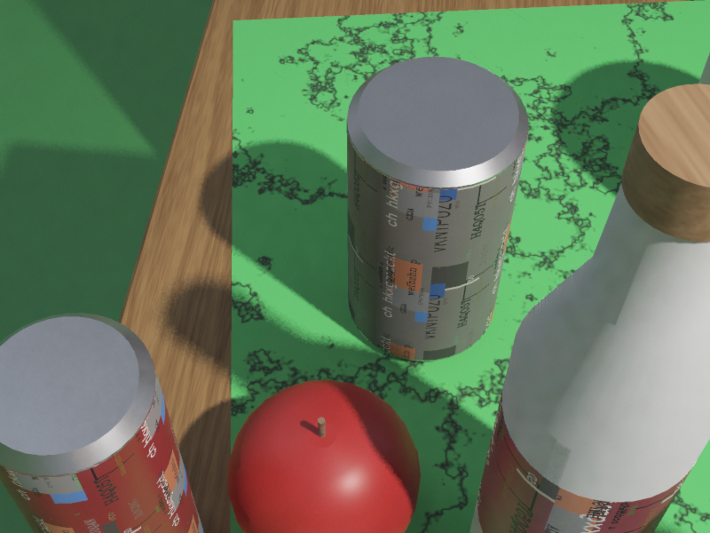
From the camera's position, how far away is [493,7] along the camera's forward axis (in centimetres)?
59.3

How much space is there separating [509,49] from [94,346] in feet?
1.145

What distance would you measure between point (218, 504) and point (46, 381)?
5.50 inches

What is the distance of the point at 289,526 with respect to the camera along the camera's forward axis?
1.147ft

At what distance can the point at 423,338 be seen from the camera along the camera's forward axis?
43.1 cm

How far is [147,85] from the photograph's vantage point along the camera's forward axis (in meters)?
1.423

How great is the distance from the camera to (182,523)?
1.143 ft

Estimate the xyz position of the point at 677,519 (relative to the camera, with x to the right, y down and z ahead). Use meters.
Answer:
(0.128, 0.100, 0.406)

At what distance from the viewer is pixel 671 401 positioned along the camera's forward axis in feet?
0.847

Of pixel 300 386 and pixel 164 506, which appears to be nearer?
pixel 164 506

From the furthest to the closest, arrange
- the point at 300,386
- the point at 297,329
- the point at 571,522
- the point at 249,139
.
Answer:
the point at 249,139, the point at 297,329, the point at 300,386, the point at 571,522

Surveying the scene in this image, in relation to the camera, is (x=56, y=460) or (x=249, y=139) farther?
(x=249, y=139)

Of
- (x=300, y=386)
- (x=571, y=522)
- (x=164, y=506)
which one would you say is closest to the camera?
(x=571, y=522)

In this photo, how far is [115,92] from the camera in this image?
4.641 ft

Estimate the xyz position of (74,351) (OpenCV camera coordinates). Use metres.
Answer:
(-0.081, 0.024, 0.296)

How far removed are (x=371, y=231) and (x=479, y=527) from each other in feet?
0.377

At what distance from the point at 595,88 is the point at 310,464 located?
297mm

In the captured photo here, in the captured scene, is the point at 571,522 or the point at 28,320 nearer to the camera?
the point at 571,522

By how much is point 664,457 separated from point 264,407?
155 millimetres

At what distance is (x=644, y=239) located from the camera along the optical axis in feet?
0.739

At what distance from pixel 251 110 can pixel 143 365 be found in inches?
10.67

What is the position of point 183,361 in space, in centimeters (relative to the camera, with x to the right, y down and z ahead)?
(-7.5, 4.1, 45.1)

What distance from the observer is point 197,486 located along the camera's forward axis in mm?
415
